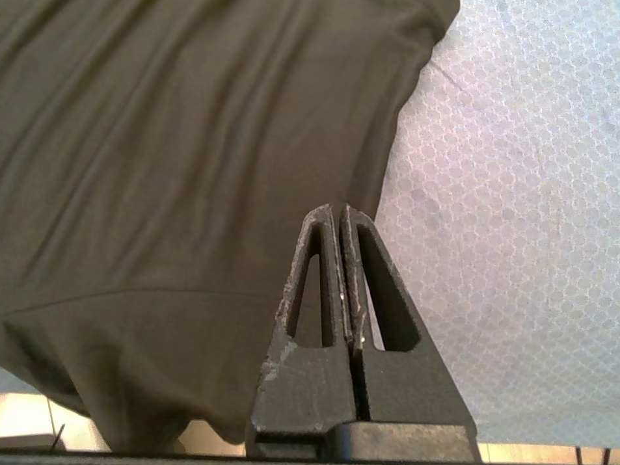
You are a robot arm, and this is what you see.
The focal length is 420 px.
Question: Is the surface at 564,24 nearer to the camera than the surface at 4,69, or the other way round?
Answer: The surface at 4,69.

Question: Check whether the distance from the camera to the surface at 392,209 is below 10 cm. Return a boolean.
Answer: False

Question: What's the length of the vector from the surface at 88,362 to the surface at 392,209?
Answer: 18 cm.

Question: Can you tell how far the surface at 306,19 is from the camera?
Answer: 21 cm.

Question: how far away is the surface at 349,24 from the camera in this shot
Answer: 21 cm.

